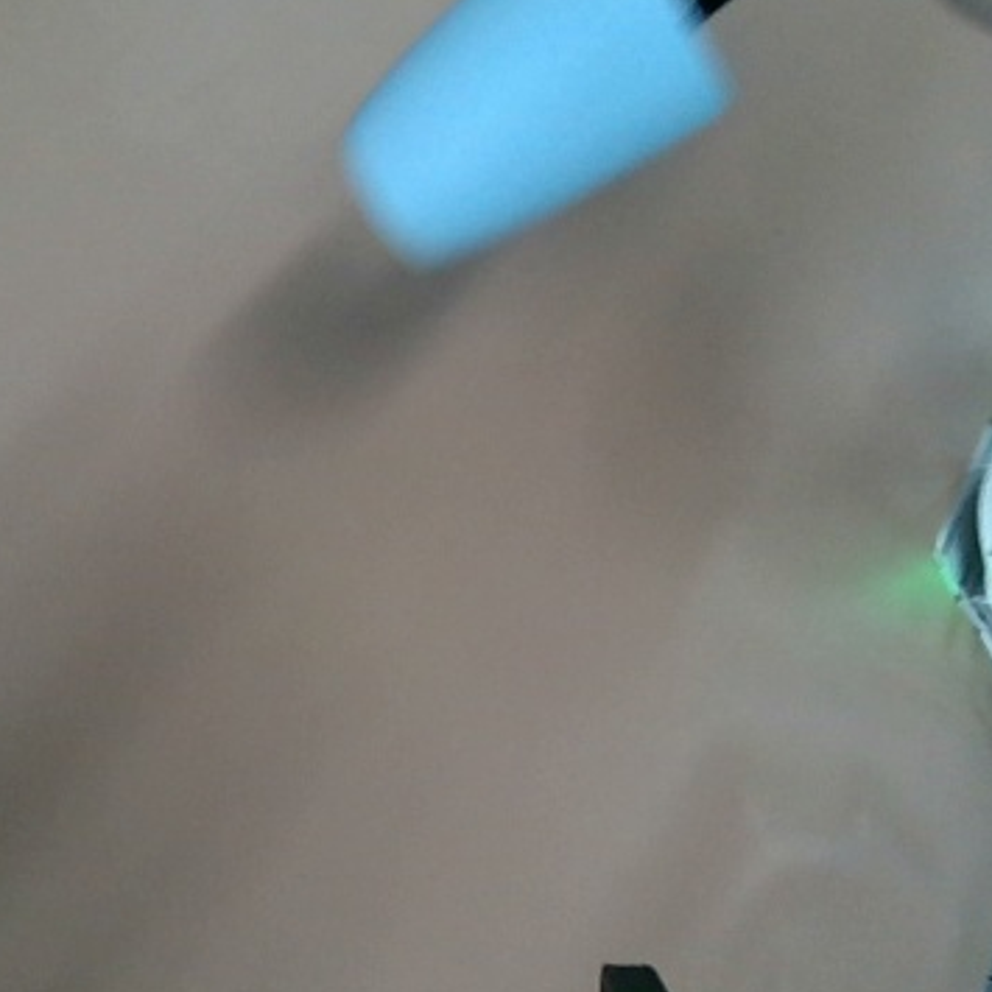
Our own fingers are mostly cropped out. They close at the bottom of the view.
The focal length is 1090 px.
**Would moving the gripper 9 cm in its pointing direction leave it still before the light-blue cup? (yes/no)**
yes

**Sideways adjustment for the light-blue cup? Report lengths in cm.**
8.3 cm right

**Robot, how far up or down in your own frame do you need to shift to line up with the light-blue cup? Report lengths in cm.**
21.4 cm up

